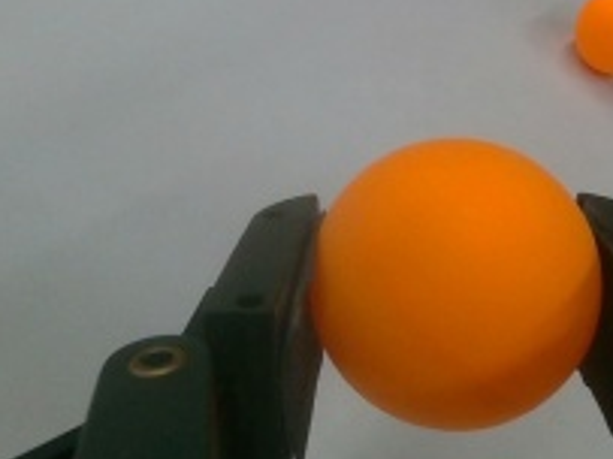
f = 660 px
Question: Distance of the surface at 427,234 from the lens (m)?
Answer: The surface at 427,234 sits about 0.069 m away.

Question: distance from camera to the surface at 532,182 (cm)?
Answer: About 7.4 cm from the camera.

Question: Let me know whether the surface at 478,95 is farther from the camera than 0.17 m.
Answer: Yep

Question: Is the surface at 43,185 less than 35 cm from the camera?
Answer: Yep

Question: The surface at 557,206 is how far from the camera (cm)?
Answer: Estimated at 7.3 cm.

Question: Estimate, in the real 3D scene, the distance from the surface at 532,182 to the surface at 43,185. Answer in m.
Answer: ~0.172 m

